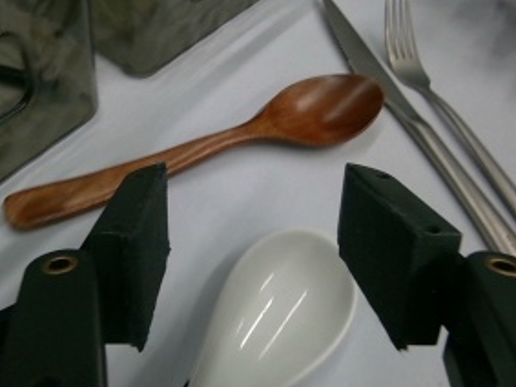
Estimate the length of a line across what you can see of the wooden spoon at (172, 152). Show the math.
Physical span ≈ 18.0 cm
Edges: (6, 199), (381, 95)
Span in the image = √((381 − 6)² + (199 − 95)²) = 389 px
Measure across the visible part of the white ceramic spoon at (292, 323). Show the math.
Physical span ≈ 4.4 cm
Edges: (219, 298), (340, 340)
Span in the image = √((340 − 219)² + (340 − 298)²) = 128 px
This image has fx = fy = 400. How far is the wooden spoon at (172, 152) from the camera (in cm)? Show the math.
Depth = focal length × physical span / span in the image = 400 × 18.0 / 389 = 18.5 cm
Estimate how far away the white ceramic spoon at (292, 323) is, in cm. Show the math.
Depth = focal length × physical span / span in the image = 400 × 4.4 / 128 = 13.8 cm
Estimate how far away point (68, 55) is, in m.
0.148
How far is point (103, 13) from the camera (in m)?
0.187
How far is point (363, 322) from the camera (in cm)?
15.2
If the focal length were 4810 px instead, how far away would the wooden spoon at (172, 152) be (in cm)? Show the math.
Depth = focal length × physical span / span in the image = 4810 × 18.0 / 389 = 222.6 cm
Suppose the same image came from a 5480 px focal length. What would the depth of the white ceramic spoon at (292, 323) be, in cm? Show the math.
Depth = focal length × physical span / span in the image = 5480 × 4.4 / 128 = 188.4 cm
